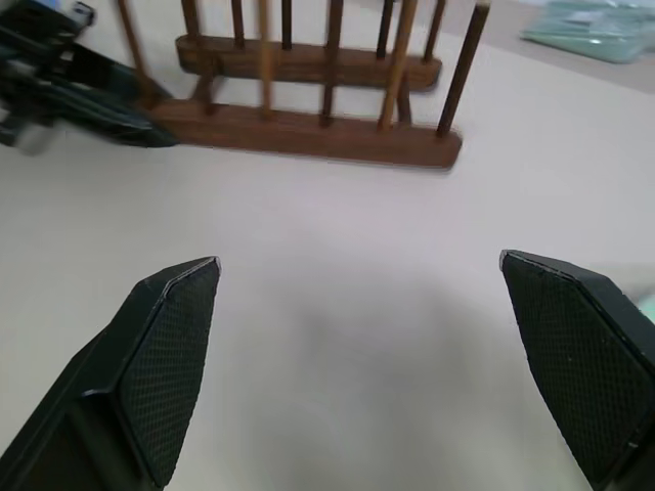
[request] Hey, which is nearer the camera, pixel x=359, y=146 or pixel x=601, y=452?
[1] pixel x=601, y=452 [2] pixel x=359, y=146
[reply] 1
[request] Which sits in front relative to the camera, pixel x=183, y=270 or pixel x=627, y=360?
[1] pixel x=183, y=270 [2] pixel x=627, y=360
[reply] 2
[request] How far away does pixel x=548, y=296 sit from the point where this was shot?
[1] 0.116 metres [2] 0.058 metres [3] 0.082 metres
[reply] 3
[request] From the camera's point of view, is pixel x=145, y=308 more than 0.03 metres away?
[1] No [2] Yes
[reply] 2
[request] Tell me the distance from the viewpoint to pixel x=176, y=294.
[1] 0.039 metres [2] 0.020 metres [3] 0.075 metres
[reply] 3
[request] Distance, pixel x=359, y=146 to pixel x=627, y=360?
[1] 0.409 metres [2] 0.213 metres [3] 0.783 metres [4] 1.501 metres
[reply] 2
